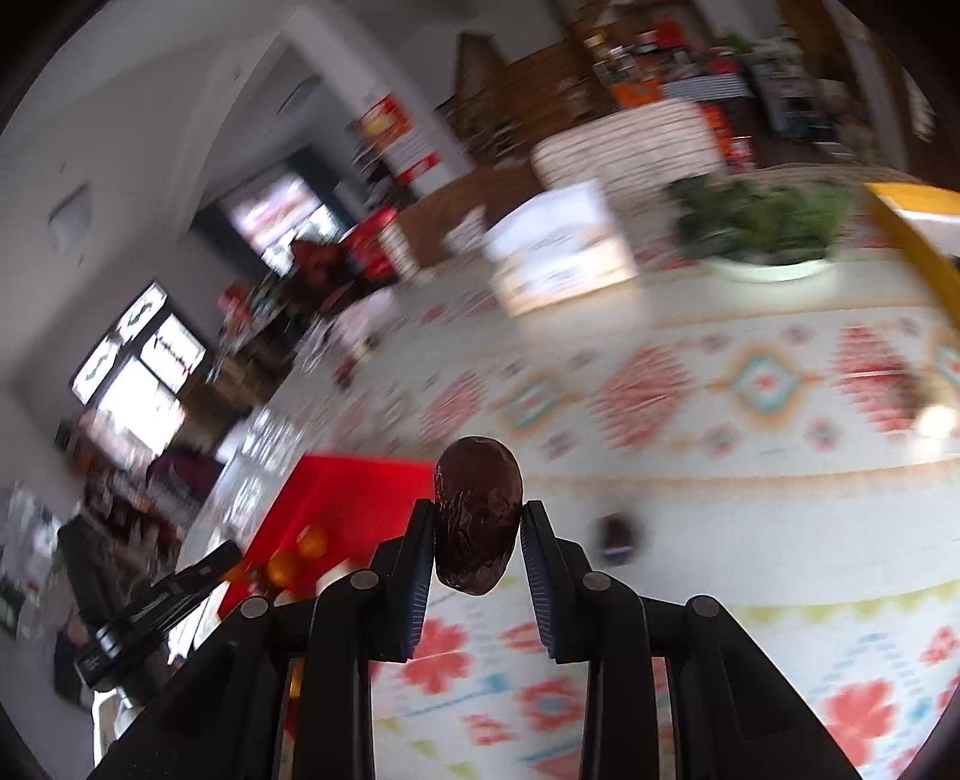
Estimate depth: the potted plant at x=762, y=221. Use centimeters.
Maybe 20.6 centimeters.

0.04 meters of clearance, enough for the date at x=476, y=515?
Yes.

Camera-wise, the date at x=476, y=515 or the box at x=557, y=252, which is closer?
The date sits closer.

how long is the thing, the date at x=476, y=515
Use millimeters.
About 52 millimeters, I think.

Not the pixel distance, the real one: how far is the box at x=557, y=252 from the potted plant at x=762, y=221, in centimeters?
I'd say 20.7 centimeters.

